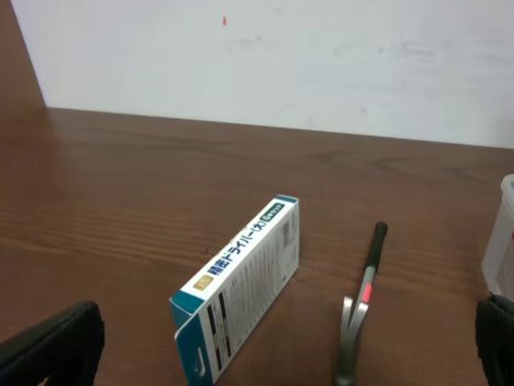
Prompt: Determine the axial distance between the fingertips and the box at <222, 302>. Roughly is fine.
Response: 10 cm

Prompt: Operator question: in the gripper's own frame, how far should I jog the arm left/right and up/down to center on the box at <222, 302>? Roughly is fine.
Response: 5 cm left, 9 cm down

